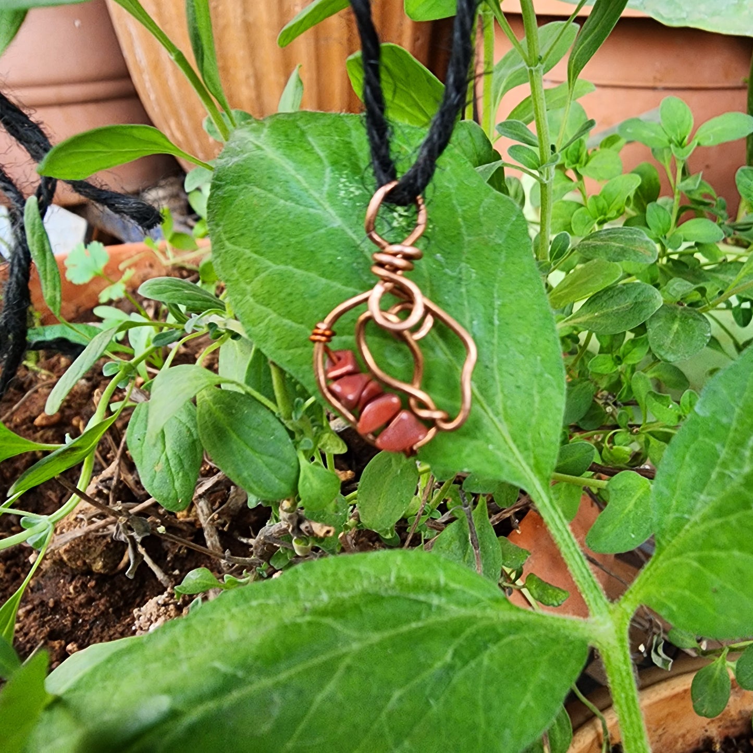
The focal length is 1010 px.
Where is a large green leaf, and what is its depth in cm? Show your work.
Position in the image: (330, 263)
Opposite edges: (227, 145), (558, 419)
Apparent size = √((558 − 227)² + (419 − 145)²) = 430 px
True size ≈ 7.7 cm
Depth = focal length × true size ÷ apparent size = 1010 × 7.7 ÷ 430 = 18.1 cm
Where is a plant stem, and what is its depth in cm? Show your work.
Position in the image: (572, 555)
Opposite edges: (536, 482), (631, 751)
Apparent size = √((631 − 536)² + (751 − 482)²) = 285 px
True size ≈ 4.9 cm
Depth = focal length × true size ÷ apparent size = 1010 × 4.9 ÷ 285 = 17.4 cm
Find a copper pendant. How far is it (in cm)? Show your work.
Position in the image: (370, 386)
Opposite edges: (389, 183), (391, 449)
Apparent size = √((391 − 389)² + (449 − 183)²) = 266 px
True size ≈ 4.6 cm
Depth = focal length × true size ÷ apparent size = 1010 × 4.6 ÷ 266 = 17.5 cm
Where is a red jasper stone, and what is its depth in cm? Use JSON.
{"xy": [401, 433], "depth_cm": 17.4}
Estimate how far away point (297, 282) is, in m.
0.179
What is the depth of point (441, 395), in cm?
17.8
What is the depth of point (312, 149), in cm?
18.4
